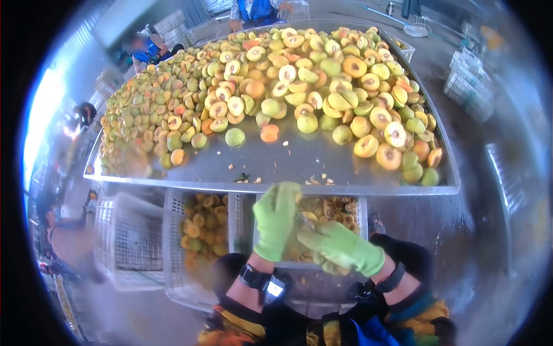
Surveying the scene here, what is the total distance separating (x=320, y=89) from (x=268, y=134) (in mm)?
220

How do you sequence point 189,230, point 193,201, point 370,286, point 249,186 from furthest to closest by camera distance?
point 193,201 > point 189,230 > point 249,186 > point 370,286

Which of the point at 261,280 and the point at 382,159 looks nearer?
the point at 261,280

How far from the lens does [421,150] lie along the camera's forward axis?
40.2 cm

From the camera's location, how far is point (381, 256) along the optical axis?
230 millimetres

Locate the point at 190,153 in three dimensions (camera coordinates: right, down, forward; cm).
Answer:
(-36.0, -8.7, 53.9)

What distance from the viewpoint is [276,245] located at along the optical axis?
0.271 m

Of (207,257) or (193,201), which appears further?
(193,201)

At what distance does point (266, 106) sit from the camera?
0.487 meters

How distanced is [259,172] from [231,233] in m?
0.244

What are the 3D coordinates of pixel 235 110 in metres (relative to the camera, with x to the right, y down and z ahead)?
(-0.183, -0.218, 0.513)

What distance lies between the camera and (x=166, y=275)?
19.91 inches

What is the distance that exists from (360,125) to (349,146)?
0.221 ft

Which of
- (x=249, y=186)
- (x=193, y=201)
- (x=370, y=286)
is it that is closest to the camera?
(x=370, y=286)

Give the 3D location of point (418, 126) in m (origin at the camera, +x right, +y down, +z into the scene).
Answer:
(0.374, -0.155, 0.414)

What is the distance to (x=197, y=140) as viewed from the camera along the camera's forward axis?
20.20 inches

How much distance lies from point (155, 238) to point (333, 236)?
3.276ft

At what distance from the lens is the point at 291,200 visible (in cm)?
28.9

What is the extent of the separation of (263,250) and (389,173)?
1.241 feet

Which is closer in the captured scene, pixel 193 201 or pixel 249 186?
pixel 249 186

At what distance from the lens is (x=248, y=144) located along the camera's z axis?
0.517m

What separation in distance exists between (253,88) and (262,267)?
502 millimetres

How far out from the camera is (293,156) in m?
0.482
